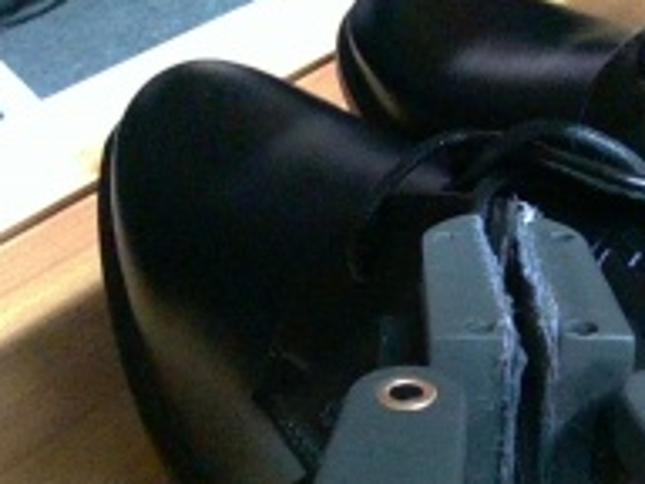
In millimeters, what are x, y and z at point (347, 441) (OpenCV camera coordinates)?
(2, 17, 64)

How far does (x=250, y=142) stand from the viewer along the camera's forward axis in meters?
0.199

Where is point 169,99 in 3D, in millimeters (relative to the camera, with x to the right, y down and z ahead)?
(-44, -42, 223)

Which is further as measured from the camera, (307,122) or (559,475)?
(307,122)

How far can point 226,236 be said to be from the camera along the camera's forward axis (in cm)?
18.3

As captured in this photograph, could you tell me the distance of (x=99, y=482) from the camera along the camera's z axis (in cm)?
21.0

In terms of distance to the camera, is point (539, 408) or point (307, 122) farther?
point (307, 122)

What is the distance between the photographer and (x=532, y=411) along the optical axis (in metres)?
0.079

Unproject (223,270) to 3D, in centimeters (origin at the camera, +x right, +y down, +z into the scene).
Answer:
(-2.3, 0.7, 18.0)

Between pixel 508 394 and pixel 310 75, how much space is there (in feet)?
0.852

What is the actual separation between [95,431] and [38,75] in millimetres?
1560

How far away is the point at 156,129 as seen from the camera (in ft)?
0.714

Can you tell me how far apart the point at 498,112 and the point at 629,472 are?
15.5 centimetres

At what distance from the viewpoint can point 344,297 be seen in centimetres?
14.3

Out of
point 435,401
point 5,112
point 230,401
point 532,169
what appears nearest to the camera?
point 435,401

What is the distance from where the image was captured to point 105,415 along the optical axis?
22.3 centimetres

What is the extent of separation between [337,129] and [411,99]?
44mm

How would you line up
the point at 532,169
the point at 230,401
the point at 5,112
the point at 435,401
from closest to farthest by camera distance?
the point at 435,401 → the point at 532,169 → the point at 230,401 → the point at 5,112

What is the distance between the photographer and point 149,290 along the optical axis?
0.642 feet

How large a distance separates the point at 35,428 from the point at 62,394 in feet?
0.038

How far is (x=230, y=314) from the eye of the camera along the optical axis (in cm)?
17.4

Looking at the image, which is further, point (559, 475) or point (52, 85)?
point (52, 85)

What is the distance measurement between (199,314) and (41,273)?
0.106 meters
